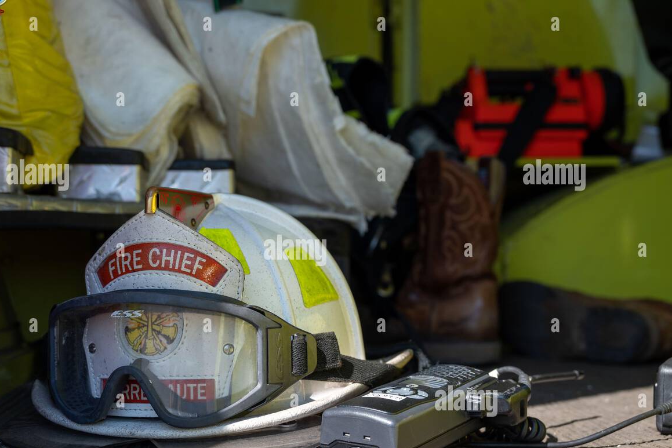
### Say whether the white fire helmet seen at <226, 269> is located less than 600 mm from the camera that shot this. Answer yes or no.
No

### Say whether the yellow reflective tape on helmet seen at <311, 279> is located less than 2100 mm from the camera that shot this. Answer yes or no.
Yes

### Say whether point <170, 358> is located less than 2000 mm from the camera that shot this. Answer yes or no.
Yes

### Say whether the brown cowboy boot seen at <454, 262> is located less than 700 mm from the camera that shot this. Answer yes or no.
No

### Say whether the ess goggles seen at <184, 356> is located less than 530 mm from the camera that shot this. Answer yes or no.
No

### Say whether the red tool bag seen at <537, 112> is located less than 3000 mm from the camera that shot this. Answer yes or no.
Yes

